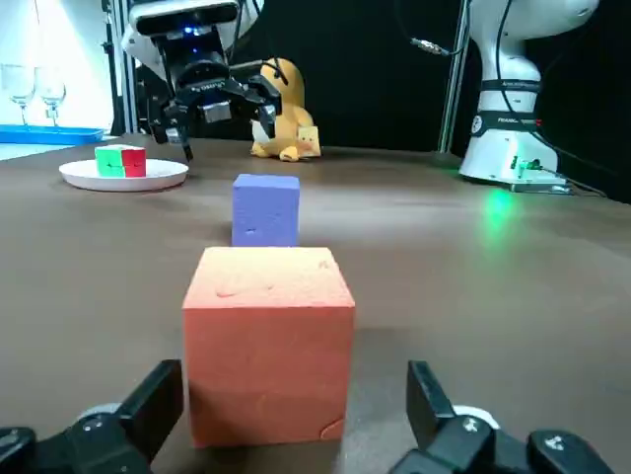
Along the camera's viewing axis, point x=155, y=364 is 0.19 meters out.
The photo places point x=505, y=342 at a depth of 0.24 meters.
Given point x=602, y=309 and point x=482, y=217, the farther one from the lens is point x=482, y=217.
For point x=92, y=450 versus point x=364, y=101, the deeper object is point x=364, y=101.
Point x=215, y=359 lies at roughly 0.14 meters from the camera.
From point x=482, y=217 to point x=92, y=450 it is 0.54 meters.
